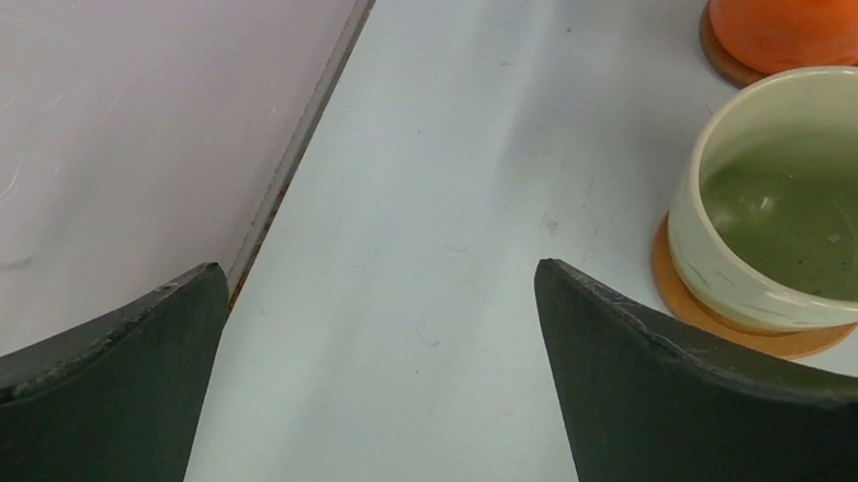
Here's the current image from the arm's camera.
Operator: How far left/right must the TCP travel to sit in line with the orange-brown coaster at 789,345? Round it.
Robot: right by 7 in
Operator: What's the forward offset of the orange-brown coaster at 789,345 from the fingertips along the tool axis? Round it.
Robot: 1 in
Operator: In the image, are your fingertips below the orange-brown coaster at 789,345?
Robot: no
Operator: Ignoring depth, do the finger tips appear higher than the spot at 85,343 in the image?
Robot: yes
